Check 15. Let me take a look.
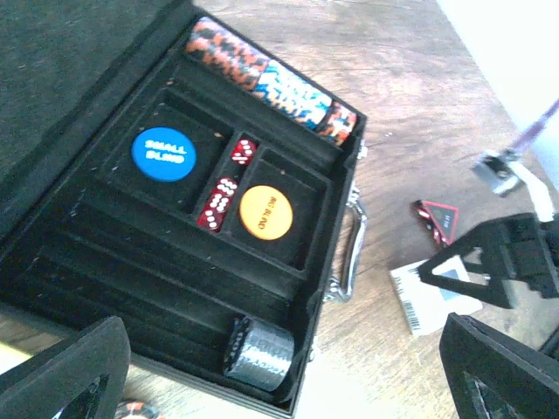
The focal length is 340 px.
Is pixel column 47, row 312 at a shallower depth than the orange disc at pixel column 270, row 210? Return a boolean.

true

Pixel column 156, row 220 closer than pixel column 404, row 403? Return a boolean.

true

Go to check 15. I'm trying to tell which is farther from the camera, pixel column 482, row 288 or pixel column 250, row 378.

pixel column 482, row 288

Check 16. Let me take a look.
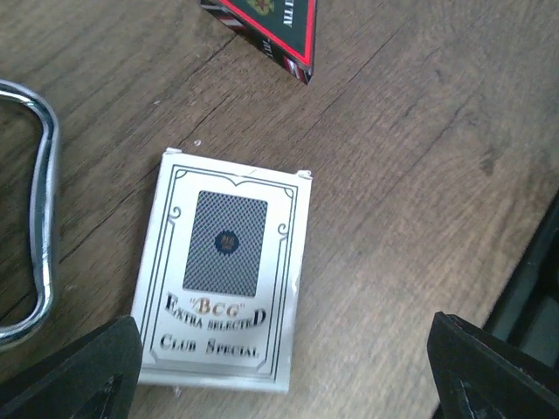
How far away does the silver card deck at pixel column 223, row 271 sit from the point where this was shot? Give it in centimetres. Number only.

13.8

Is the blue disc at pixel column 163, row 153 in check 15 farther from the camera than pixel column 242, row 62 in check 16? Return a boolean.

true

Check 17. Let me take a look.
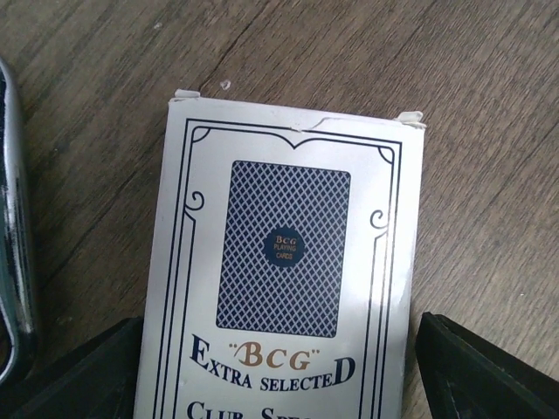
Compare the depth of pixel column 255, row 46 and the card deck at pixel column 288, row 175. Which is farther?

pixel column 255, row 46

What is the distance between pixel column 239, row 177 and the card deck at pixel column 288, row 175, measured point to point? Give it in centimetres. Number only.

1.2

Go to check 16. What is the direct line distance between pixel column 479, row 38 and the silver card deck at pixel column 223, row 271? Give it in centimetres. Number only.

20.9

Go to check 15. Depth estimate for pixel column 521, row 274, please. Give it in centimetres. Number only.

25.7

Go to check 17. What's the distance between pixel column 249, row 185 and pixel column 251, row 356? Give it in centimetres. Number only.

4.1

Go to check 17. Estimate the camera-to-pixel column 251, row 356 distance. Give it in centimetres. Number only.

8.1

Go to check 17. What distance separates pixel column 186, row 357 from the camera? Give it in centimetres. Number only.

8.0

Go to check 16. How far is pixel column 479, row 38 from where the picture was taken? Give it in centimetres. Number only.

21.0

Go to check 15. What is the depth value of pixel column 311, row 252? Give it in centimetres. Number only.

28.3

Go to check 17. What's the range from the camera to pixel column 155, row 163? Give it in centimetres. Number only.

10.0

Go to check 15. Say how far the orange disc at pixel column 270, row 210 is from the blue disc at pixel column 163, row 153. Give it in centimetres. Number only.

9.9

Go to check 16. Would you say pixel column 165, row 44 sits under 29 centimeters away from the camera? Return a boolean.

true

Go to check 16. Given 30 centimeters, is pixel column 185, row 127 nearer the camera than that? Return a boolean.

true

